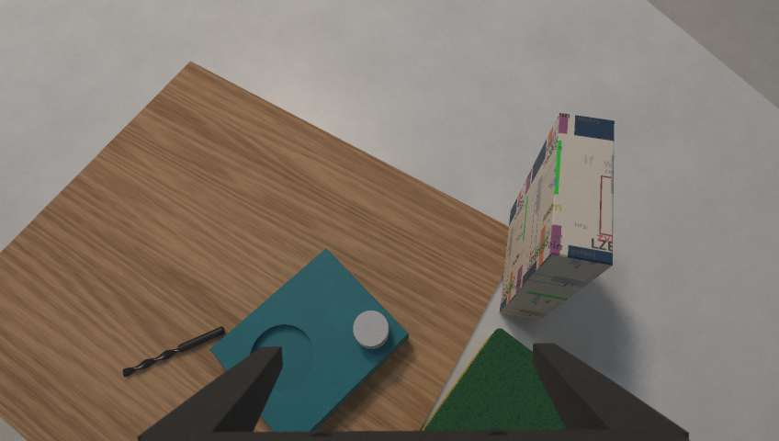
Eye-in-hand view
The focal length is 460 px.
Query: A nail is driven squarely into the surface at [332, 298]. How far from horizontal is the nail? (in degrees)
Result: 90°
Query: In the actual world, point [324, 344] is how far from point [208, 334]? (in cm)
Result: 8.2 centimeters
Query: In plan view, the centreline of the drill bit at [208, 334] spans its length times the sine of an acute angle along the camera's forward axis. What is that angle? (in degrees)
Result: 24°
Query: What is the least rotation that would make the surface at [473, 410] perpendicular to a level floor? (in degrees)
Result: 90°
